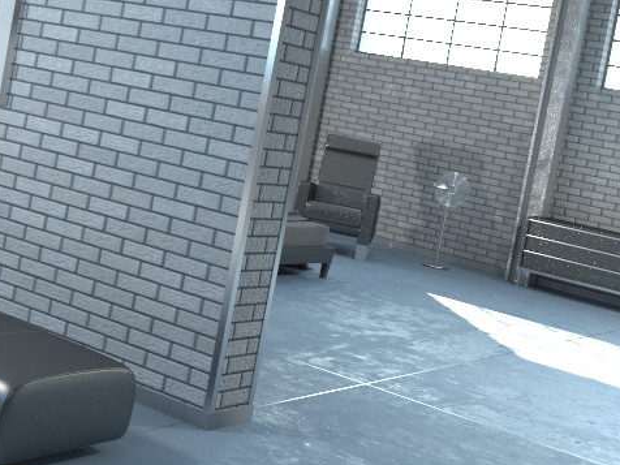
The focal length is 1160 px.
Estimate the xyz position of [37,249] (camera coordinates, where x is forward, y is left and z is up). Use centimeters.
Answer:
(523, 125, -8)

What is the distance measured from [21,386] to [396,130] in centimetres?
909

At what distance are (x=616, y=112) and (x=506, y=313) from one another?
2.91 meters

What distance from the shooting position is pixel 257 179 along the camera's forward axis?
182 inches

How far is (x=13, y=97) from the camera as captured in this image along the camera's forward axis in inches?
209

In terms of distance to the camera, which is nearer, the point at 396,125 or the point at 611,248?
the point at 611,248

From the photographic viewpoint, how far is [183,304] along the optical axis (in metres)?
4.79

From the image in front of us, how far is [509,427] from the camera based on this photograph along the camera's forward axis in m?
5.75

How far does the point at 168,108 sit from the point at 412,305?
440 centimetres

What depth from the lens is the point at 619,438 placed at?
19.6ft

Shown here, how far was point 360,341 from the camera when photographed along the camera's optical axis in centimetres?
710

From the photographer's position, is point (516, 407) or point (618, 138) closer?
point (516, 407)

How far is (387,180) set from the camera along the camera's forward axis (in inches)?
493

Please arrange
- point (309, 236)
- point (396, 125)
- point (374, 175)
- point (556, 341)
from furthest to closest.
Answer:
point (396, 125), point (374, 175), point (309, 236), point (556, 341)

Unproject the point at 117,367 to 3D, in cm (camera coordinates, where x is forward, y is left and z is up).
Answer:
(412, 68, -48)

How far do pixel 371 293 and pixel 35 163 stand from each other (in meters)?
4.27

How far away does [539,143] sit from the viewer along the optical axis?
11406mm

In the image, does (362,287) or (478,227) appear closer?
(362,287)

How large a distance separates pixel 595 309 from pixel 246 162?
6739 mm

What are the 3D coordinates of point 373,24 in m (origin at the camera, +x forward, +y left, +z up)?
(12.83, -0.71, 2.33)

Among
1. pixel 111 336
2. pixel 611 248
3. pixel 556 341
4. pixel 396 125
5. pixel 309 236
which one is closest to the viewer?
pixel 111 336

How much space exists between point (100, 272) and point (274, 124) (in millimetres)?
1051

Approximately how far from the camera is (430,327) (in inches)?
318
